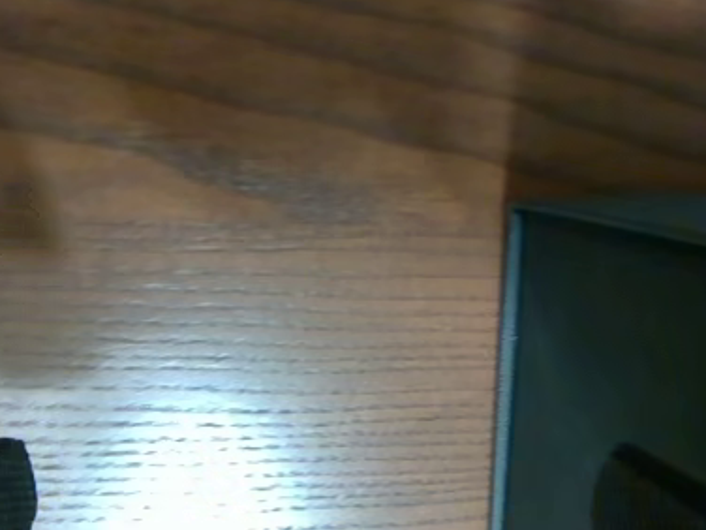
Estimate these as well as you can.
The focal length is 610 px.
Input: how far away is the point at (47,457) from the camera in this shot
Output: 0.135 m.
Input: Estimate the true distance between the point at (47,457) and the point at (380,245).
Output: 0.091 m.
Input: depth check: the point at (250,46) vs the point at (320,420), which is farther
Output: The point at (320,420).
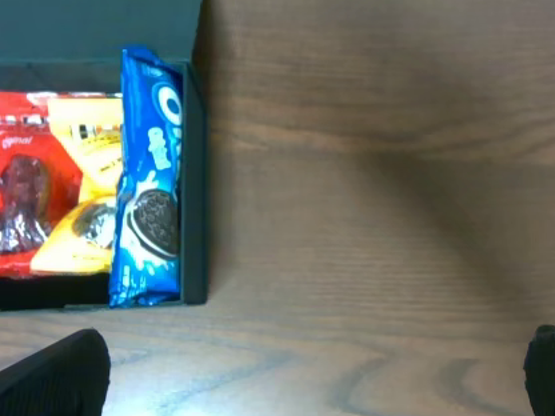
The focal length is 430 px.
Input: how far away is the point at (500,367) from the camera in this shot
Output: 0.359 m.
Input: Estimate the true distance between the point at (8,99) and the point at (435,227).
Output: 0.379 m.
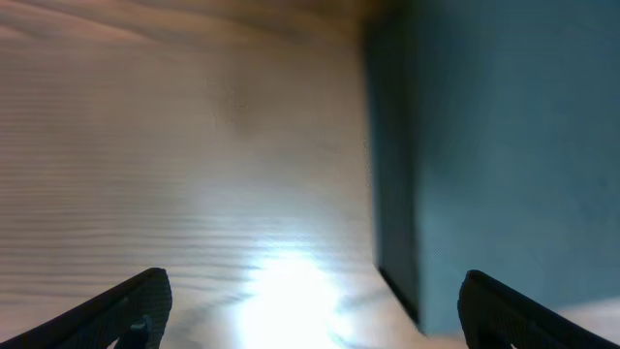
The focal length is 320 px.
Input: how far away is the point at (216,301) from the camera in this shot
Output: 0.239 m.
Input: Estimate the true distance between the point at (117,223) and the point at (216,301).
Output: 0.091 m.
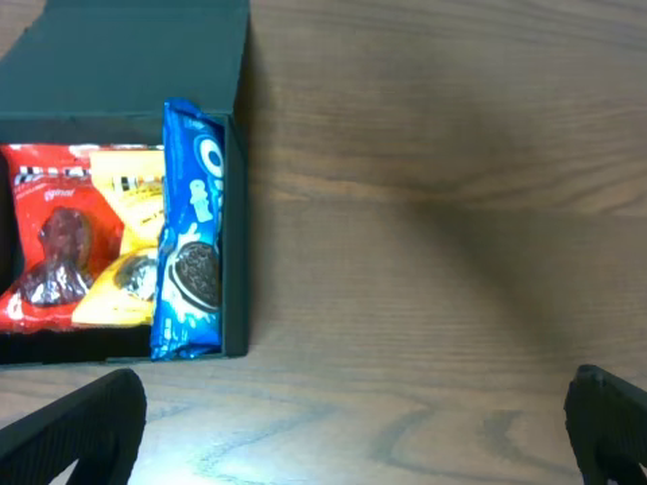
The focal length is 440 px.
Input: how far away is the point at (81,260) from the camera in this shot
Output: 0.344 m.
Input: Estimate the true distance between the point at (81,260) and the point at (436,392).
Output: 0.302 m.
